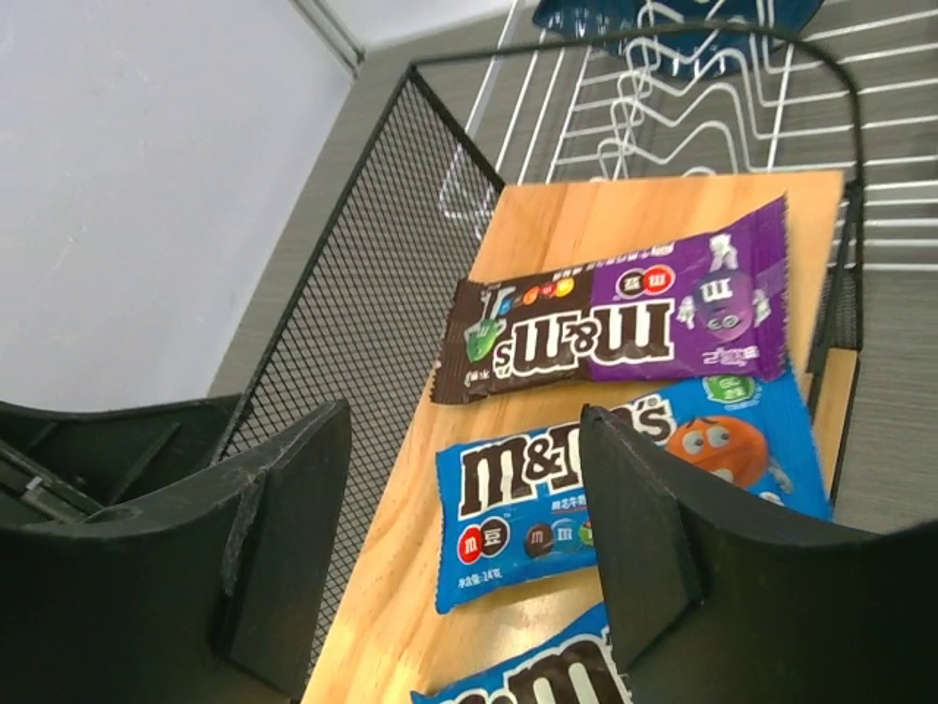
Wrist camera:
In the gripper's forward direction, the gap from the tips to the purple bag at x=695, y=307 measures 5.3 cm.
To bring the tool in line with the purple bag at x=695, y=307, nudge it right.
